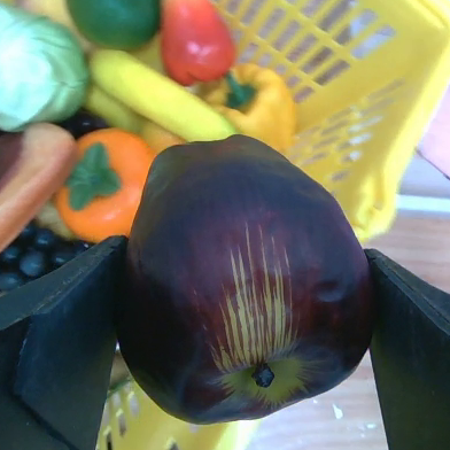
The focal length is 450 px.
Report the depth value at the yellow pepper @ (x=254, y=97).
[A] 23.0 cm
[B] 14.6 cm
[C] 36.2 cm
Answer: C
Not the length, the width: how wide is the yellow pepper @ (x=254, y=97)?
[A] 29.9 cm
[B] 7.6 cm
[C] 3.8 cm
[D] 15.1 cm
Answer: B
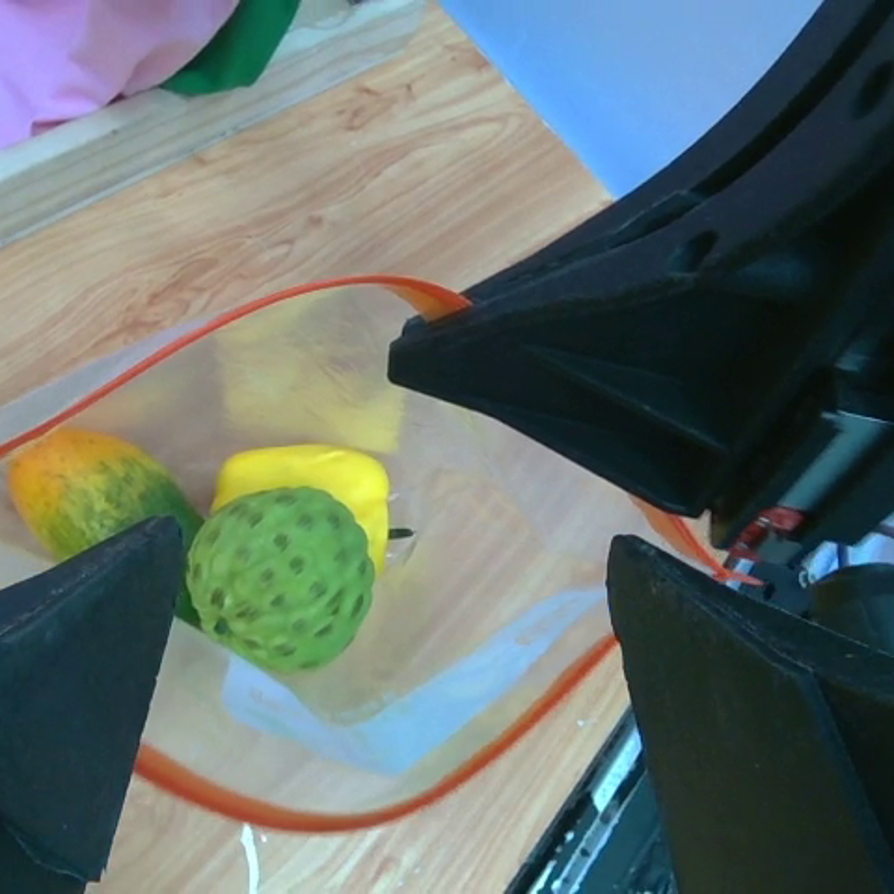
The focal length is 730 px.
Report the depth value at the bag @ (x=485, y=624).
[A] 66.8 cm
[B] 43.0 cm
[C] 103.7 cm
[D] 161.0 cm
Answer: B
Not the length, the width: how wide is the green bumpy toy fruit @ (x=282, y=572)?
[A] 7.2 cm
[B] 10.2 cm
[C] 5.2 cm
Answer: A
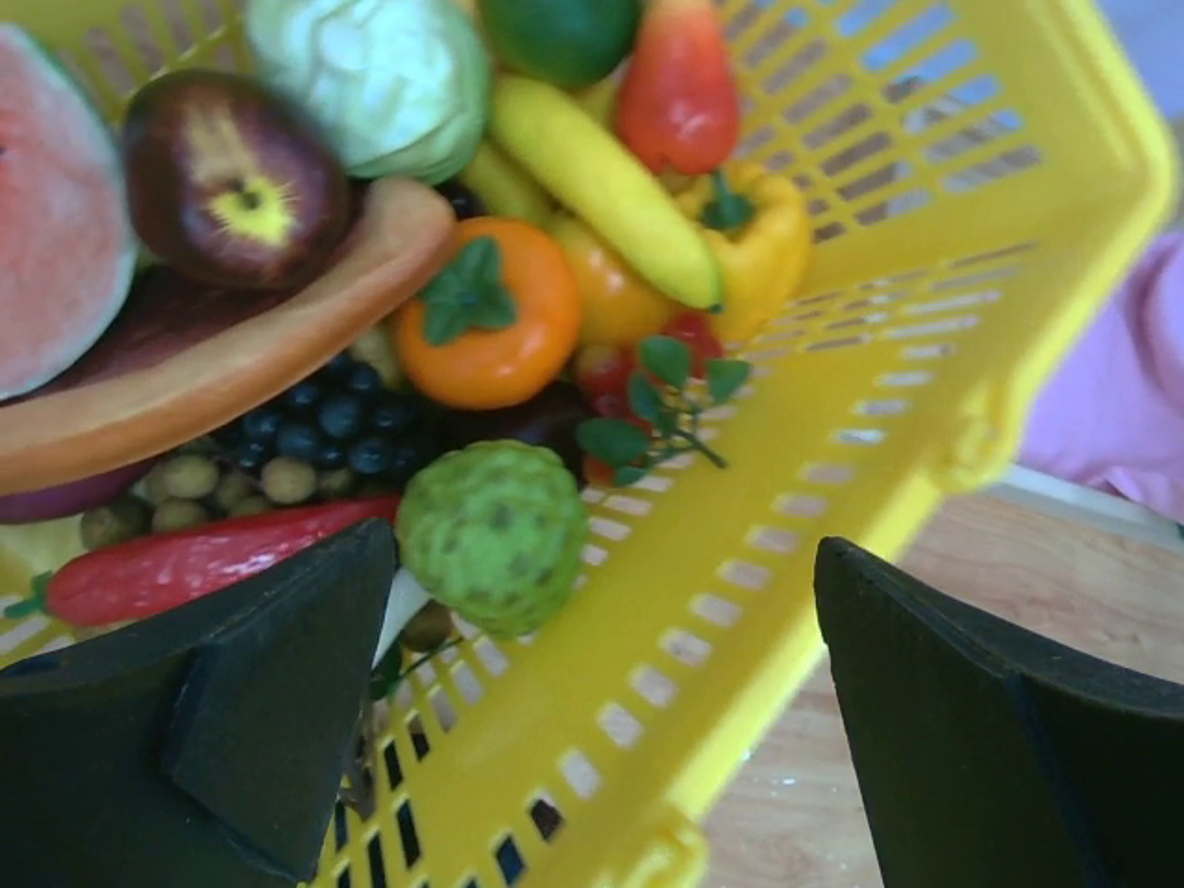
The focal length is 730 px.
Report the depth value at the yellow pepper @ (x=750, y=211).
[A] 34.5 cm
[B] 56.7 cm
Answer: A
